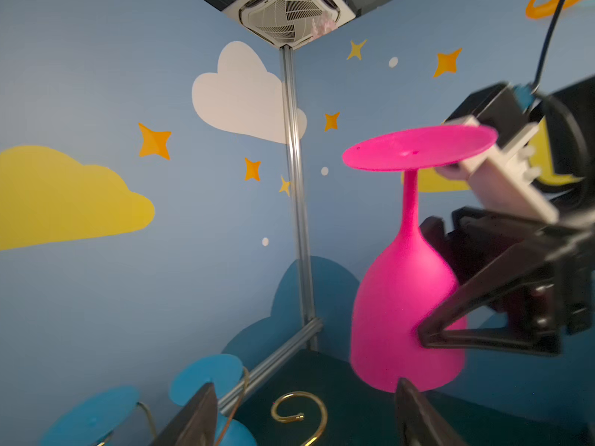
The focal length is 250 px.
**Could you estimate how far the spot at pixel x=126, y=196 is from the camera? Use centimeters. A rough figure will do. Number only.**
46

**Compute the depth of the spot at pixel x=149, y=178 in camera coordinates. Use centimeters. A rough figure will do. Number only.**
49

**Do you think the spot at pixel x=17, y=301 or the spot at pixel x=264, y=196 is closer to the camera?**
spot at pixel x=17, y=301

